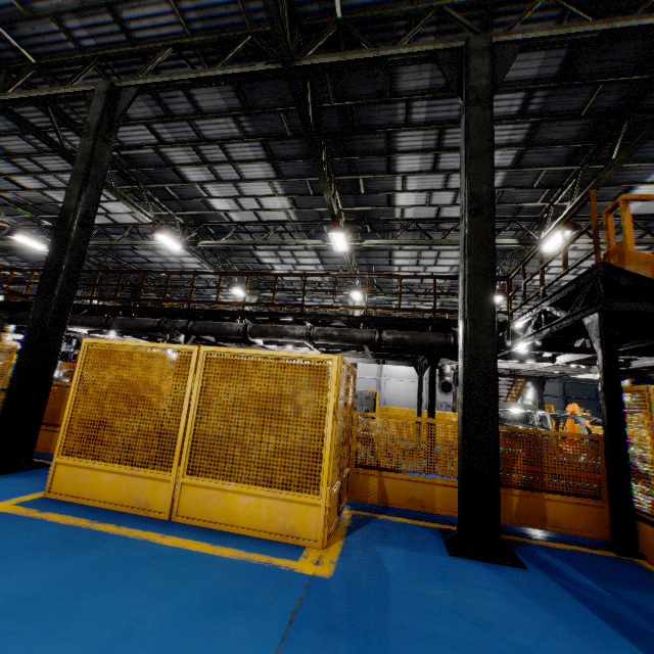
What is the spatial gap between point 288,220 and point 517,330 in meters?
10.2

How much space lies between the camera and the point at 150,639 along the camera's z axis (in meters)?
2.23

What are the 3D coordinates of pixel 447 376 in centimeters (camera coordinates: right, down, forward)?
(474, 196, 1291)

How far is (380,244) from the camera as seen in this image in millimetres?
13500

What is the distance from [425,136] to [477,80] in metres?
4.07

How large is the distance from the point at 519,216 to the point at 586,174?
258cm

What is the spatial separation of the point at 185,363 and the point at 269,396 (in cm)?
142

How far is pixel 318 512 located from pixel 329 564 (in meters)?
0.54

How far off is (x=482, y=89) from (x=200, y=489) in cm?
744

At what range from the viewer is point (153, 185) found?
12.8m

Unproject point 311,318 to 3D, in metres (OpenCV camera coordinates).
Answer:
(-0.50, -0.27, 10.24)

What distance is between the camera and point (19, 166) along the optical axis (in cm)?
1240

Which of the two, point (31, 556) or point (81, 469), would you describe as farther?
point (81, 469)

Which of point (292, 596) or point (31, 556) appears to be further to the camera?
point (31, 556)

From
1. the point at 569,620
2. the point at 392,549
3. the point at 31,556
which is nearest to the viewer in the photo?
the point at 569,620

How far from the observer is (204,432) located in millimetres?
4352

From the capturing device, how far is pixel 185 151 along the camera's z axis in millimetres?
10828

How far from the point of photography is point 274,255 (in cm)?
1852

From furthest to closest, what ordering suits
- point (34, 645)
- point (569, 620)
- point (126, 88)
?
point (126, 88)
point (569, 620)
point (34, 645)

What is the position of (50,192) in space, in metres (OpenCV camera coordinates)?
(-11.91, -5.79, 14.09)

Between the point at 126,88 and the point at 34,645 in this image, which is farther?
the point at 126,88

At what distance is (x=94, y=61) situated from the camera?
303 inches

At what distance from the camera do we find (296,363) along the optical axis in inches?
170
